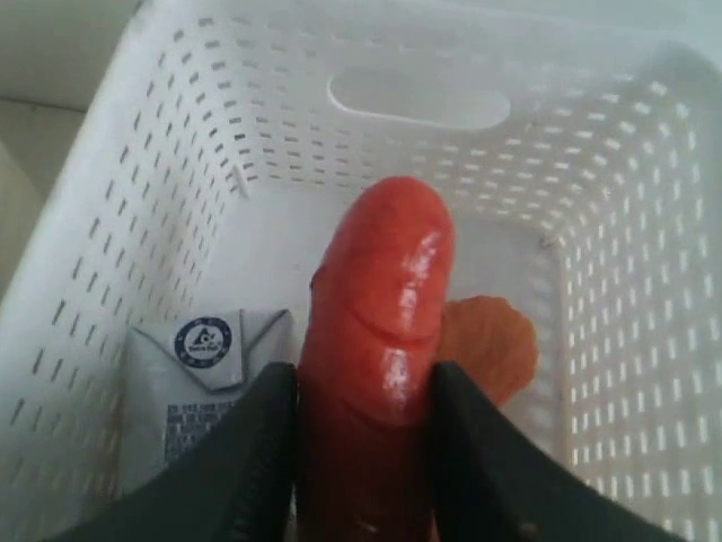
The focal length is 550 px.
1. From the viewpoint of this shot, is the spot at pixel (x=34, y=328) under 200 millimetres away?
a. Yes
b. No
a
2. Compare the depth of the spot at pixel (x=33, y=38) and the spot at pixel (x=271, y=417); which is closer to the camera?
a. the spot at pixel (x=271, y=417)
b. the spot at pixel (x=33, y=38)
a
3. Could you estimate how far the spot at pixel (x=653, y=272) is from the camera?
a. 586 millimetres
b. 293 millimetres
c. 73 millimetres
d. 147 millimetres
d
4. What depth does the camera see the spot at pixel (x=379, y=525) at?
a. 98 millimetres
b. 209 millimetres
a
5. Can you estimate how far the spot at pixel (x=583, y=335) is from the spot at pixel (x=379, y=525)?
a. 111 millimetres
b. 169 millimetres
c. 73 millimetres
a
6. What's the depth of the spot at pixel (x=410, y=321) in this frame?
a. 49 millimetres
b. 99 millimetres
b
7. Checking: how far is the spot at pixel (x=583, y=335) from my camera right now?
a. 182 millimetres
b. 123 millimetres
a
